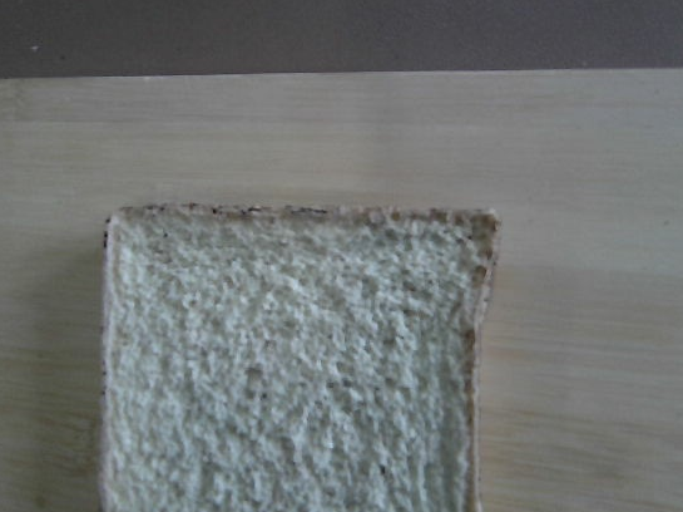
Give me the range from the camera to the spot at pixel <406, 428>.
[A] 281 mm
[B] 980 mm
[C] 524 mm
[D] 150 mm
[D]
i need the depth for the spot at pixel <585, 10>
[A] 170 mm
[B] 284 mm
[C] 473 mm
[A]
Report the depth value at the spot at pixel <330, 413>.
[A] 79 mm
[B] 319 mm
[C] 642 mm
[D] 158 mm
[D]
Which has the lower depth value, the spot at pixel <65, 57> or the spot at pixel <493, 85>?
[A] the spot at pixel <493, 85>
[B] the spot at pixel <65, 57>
[A]
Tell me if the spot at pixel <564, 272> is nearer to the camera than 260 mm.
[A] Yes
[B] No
[A]
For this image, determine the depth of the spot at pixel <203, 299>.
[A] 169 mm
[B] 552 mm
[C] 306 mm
[A]
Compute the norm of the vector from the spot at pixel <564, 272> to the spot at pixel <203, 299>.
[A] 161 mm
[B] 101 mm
[B]
